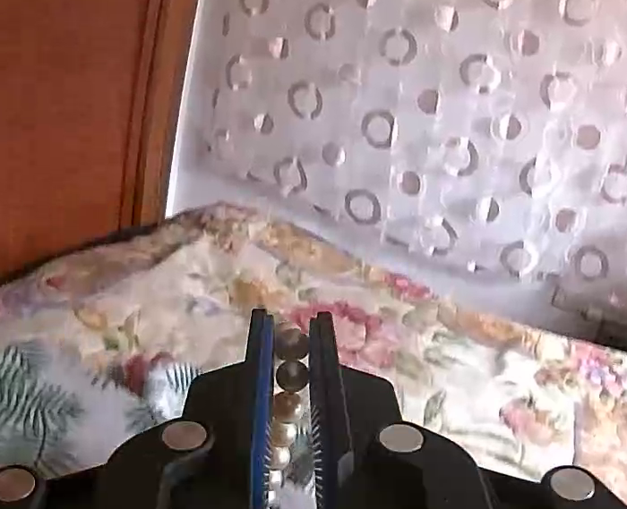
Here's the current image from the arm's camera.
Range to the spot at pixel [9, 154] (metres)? 1.002 metres
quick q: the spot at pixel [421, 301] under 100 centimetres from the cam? no
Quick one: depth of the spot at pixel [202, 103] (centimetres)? 234.7 centimetres
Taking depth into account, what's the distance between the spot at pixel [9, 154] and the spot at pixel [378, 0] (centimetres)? 149.2 centimetres
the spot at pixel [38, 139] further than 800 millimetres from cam yes
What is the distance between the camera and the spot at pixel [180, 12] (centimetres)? 208.3 centimetres
